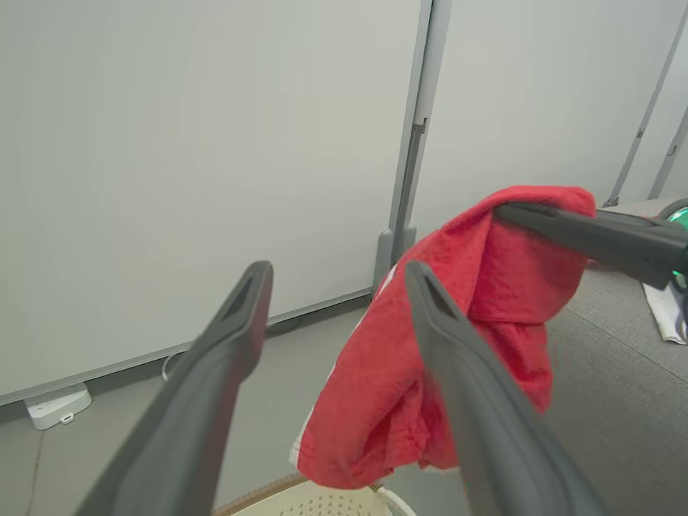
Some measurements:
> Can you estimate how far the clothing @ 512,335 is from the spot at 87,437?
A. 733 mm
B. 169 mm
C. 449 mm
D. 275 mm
A. 733 mm
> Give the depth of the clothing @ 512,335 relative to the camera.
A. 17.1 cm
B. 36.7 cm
A. 17.1 cm
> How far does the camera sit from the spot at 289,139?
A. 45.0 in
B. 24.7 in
B. 24.7 in
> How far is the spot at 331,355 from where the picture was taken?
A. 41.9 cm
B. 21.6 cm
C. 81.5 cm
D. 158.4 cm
C. 81.5 cm
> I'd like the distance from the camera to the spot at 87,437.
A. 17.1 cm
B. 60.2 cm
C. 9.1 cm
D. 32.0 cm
B. 60.2 cm
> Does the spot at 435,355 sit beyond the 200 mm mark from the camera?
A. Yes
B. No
B. No
